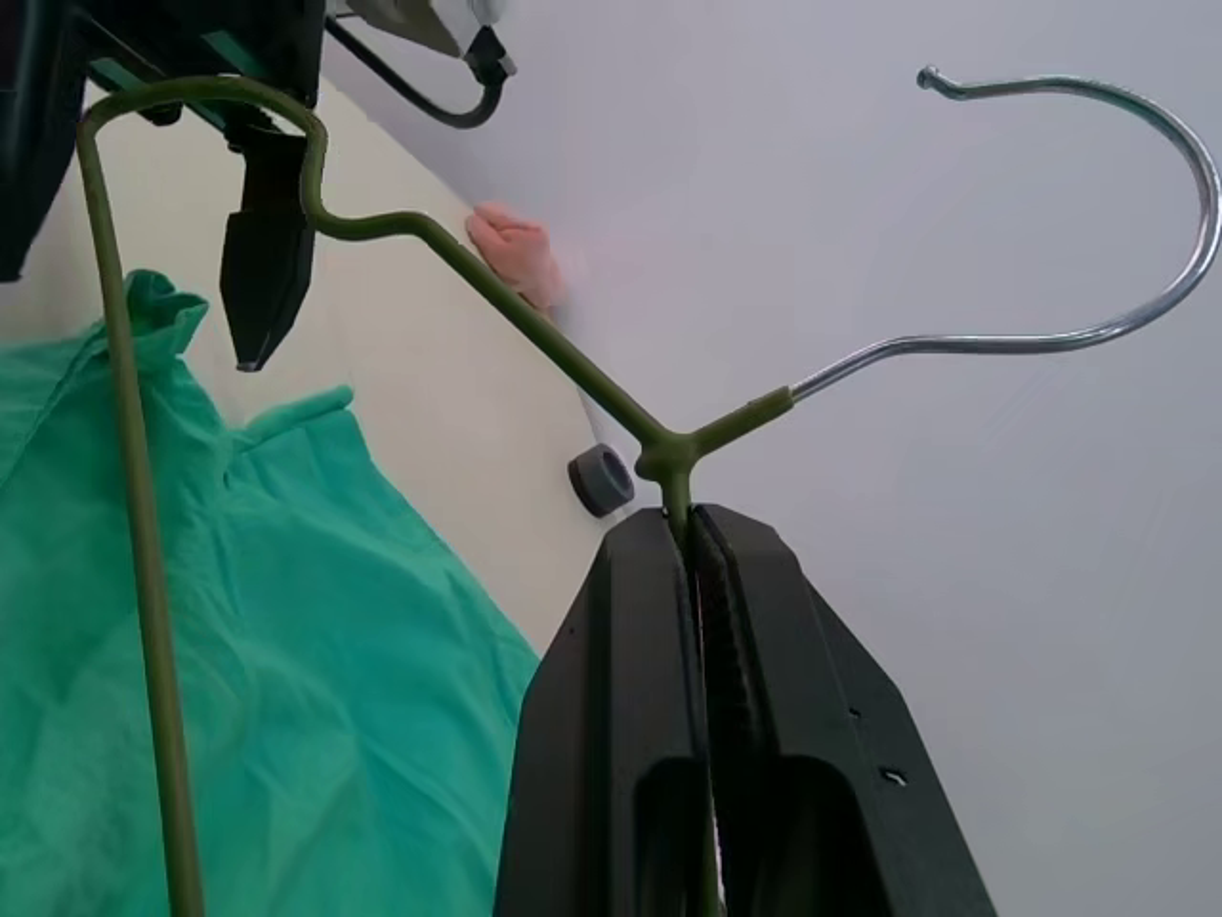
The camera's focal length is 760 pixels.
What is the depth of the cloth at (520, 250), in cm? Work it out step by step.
True span ≈ 15.7 cm
Edge pixels: (476, 206), (564, 294)
Span in pixels = √((564 - 476)² + (294 - 206)²) = 124 px
Distance from the camera = focal length × true span / span in pixels = 760 × 15.7 / 124 = 96.2 cm
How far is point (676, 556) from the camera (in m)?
0.079
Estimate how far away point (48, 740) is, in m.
0.193
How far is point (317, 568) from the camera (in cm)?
32.9
